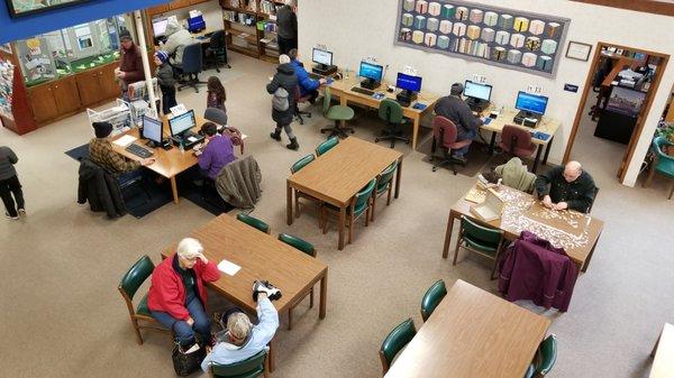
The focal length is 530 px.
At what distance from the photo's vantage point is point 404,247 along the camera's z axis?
6.28 metres

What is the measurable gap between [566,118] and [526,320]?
4477 mm

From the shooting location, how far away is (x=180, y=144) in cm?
686

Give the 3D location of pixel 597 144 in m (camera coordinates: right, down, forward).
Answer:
(4.36, -0.75, 8.81)

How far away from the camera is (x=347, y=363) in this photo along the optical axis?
479 cm

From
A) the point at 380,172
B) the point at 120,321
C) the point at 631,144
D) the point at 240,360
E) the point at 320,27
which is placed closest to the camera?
the point at 240,360

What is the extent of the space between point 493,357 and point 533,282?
1530mm

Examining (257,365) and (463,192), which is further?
(463,192)

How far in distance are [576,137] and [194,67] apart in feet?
23.5

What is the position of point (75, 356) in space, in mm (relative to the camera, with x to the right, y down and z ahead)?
(-2385, 1528, 4797)

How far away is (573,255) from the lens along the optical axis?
5.05 meters

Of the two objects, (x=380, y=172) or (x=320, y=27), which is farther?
(x=320, y=27)

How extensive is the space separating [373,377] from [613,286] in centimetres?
302

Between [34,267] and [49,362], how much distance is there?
1501 millimetres

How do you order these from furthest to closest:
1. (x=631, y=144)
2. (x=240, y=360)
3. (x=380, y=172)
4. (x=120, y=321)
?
(x=631, y=144)
(x=380, y=172)
(x=120, y=321)
(x=240, y=360)

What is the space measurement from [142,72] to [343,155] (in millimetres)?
4192

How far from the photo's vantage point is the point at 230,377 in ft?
13.2

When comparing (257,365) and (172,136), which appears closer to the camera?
(257,365)

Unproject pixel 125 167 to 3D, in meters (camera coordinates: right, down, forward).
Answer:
(-2.56, -0.26, 6.36)

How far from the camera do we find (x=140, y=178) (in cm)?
727

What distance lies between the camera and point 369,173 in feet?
20.6

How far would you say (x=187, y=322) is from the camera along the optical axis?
14.6 ft

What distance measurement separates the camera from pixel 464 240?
5754 millimetres
